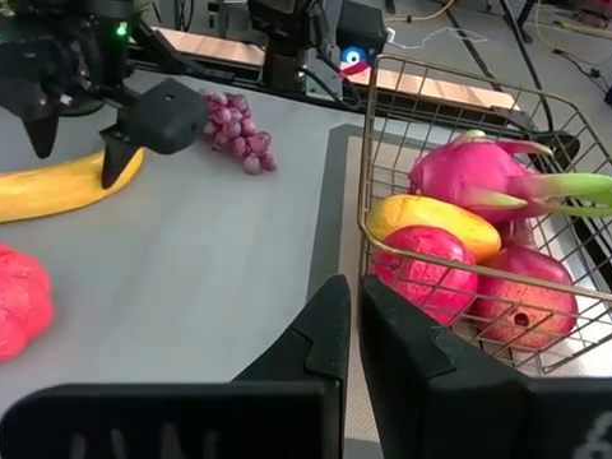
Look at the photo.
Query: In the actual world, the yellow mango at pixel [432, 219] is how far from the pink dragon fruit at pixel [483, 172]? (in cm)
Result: ~6.7 cm
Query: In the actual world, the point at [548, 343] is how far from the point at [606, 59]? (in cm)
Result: ~439.3 cm
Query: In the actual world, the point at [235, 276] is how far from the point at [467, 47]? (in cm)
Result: ~357.3 cm
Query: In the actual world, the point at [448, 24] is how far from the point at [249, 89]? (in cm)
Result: ~371.0 cm
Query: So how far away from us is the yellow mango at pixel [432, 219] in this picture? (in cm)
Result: ~34.8 cm
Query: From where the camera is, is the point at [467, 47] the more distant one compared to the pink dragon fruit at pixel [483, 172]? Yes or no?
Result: yes
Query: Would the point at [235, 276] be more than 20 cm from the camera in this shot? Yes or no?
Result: yes
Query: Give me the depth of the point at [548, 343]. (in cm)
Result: ~30.2 cm
